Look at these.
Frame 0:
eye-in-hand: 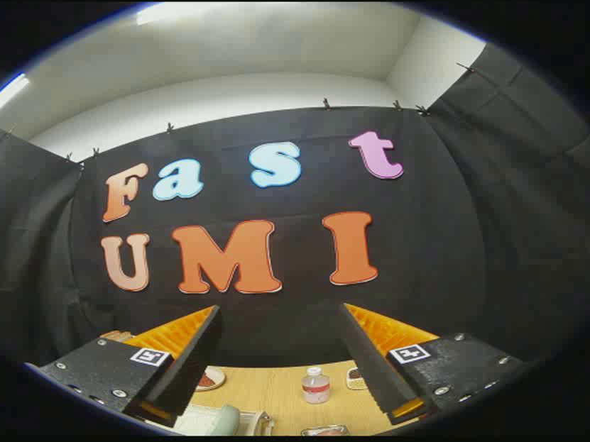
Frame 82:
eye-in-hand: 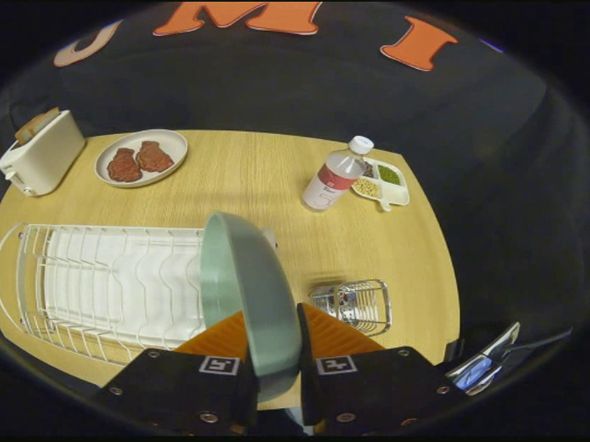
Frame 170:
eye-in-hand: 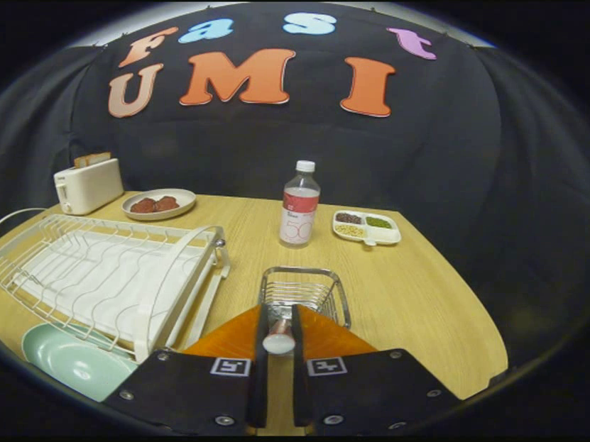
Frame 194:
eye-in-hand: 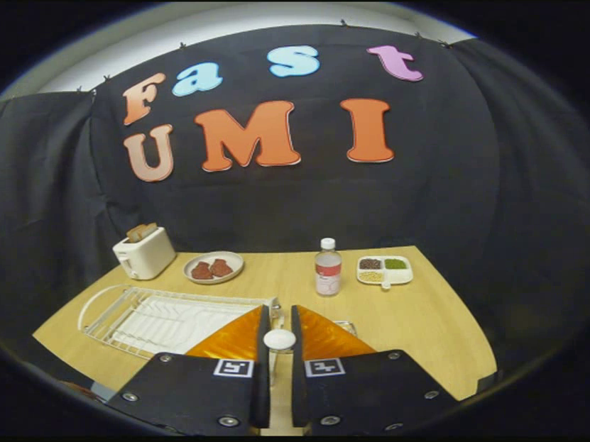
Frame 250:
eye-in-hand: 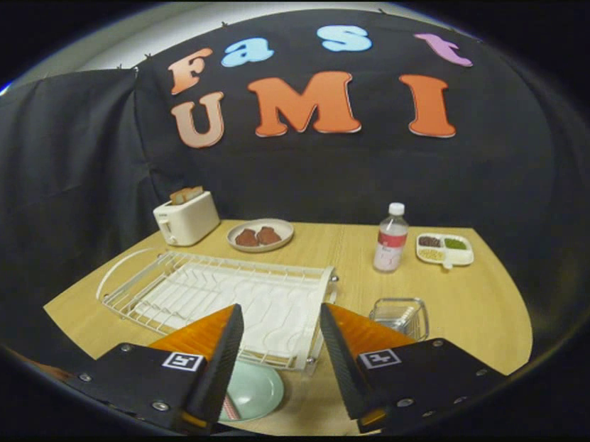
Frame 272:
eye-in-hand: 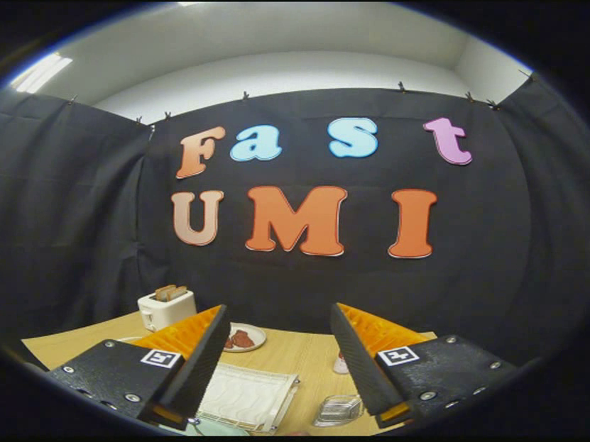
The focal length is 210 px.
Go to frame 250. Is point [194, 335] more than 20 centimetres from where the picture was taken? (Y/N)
N

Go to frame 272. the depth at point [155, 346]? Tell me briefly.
About 7.4 centimetres from the camera.

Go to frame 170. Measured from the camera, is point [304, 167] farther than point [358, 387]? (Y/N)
Y

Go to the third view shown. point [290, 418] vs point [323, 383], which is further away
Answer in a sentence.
Point [290, 418] is deeper.

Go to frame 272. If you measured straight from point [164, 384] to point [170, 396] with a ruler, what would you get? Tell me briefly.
About 0.5 centimetres apart.

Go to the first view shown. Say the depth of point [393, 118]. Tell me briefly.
Roughly 87.9 centimetres.

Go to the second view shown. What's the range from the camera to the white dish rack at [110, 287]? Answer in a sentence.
That's 21.9 centimetres.

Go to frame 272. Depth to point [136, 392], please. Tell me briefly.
Roughly 3.8 centimetres from the viewpoint.

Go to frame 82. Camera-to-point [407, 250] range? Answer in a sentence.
That's 44.6 centimetres.

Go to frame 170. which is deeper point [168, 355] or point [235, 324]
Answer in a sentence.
Point [235, 324], it's more distant.

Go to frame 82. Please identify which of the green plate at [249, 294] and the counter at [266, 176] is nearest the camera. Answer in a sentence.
The nearer one is the green plate.

